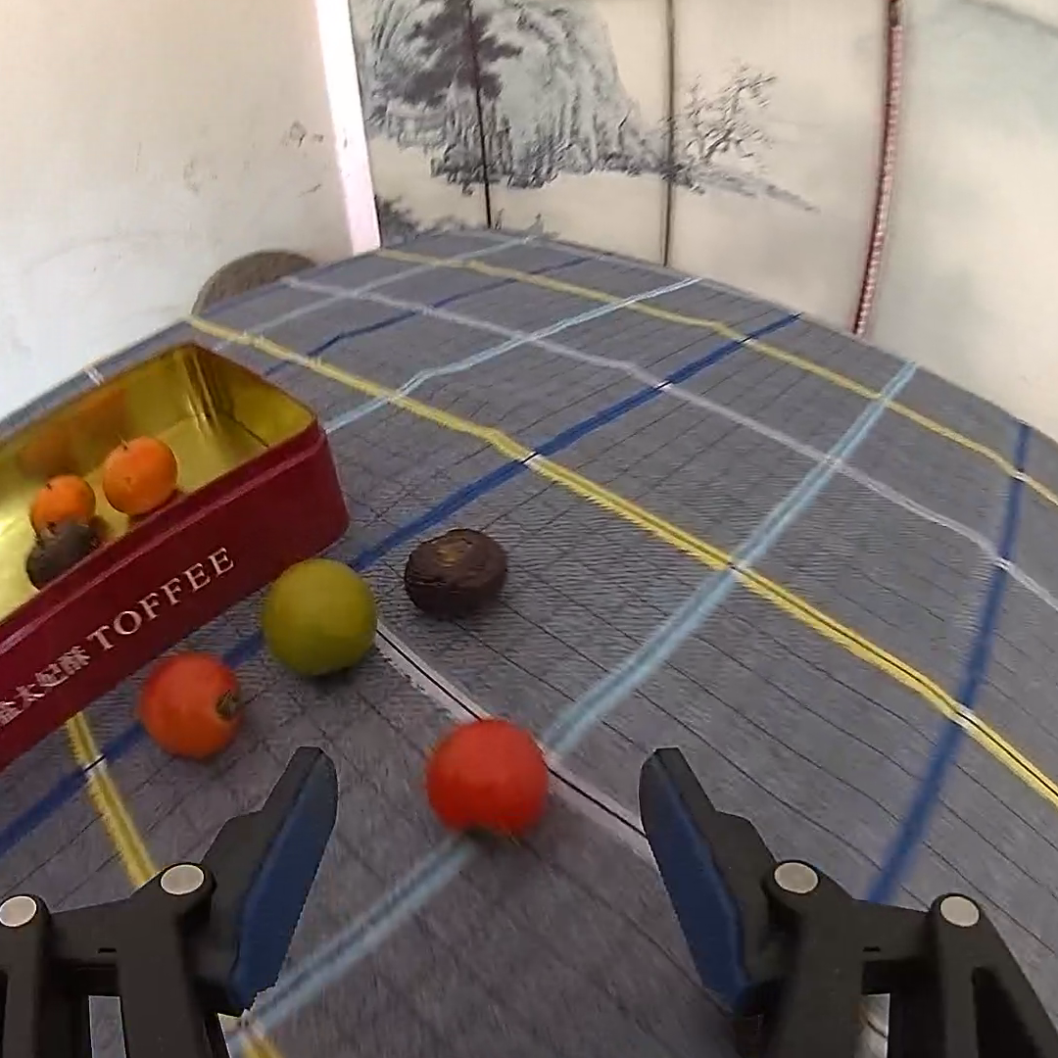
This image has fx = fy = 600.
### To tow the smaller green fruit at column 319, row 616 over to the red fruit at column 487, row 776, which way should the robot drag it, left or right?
right

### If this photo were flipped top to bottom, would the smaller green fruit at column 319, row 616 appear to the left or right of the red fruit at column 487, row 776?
left

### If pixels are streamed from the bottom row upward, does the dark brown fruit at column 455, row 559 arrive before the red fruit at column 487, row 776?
no

